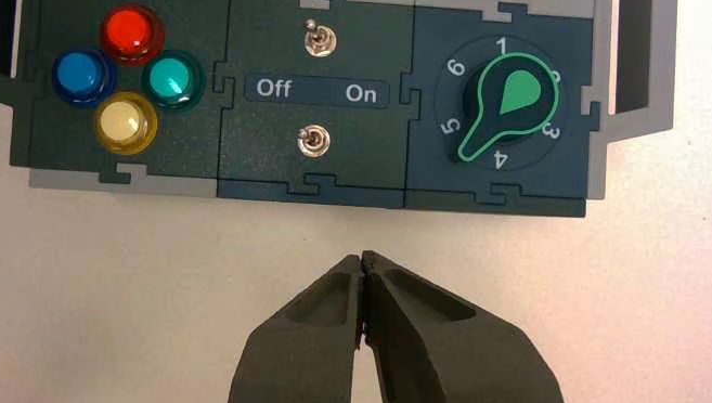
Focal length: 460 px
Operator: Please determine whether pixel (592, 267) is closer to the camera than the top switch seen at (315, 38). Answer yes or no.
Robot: No
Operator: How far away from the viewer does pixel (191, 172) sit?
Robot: It's 24.1 cm away.
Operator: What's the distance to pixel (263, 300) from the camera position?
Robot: It's 32.6 cm away.
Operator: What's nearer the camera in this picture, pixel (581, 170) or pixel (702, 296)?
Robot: Looks like pixel (581, 170).
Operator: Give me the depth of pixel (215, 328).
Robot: It's roughly 32.4 cm from the lens.
